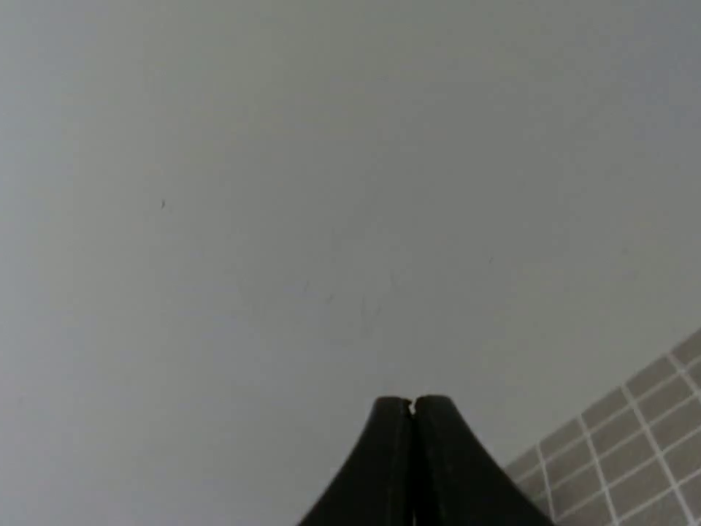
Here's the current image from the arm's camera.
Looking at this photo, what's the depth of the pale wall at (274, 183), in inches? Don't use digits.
Nineteen inches
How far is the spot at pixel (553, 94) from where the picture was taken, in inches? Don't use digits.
Eighteen inches
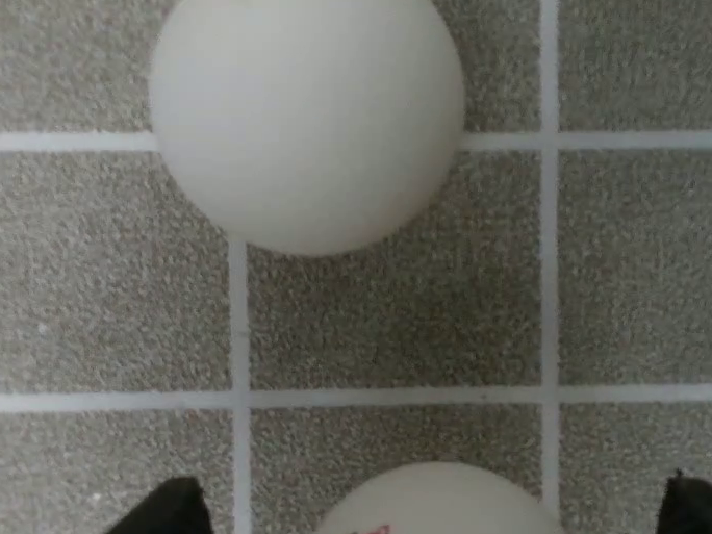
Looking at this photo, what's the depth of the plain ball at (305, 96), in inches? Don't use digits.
Four inches
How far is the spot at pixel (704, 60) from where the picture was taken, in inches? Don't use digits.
Six inches
